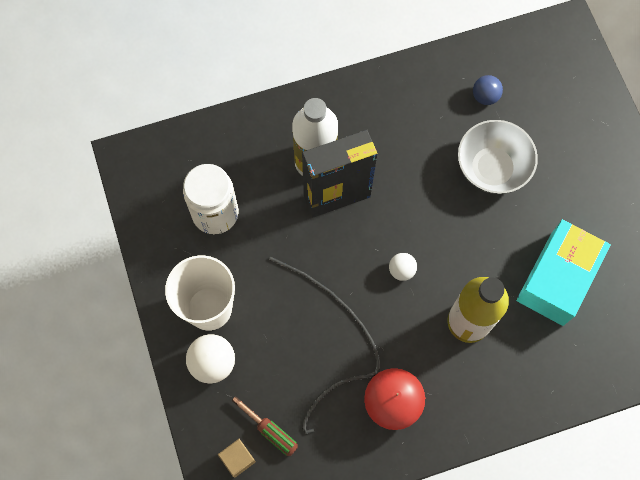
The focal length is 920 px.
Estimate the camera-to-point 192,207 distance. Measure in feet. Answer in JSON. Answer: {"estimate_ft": 4.1}
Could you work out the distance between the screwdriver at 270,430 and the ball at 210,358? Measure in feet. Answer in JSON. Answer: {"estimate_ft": 0.4}
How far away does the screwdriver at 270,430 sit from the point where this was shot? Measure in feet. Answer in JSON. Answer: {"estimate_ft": 4.1}
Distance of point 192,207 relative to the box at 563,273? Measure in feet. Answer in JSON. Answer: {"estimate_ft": 1.7}
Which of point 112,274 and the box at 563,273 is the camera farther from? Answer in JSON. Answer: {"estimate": "point 112,274"}
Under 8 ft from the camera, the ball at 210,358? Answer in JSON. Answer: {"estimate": true}
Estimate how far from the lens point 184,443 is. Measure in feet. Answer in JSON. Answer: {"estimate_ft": 4.1}
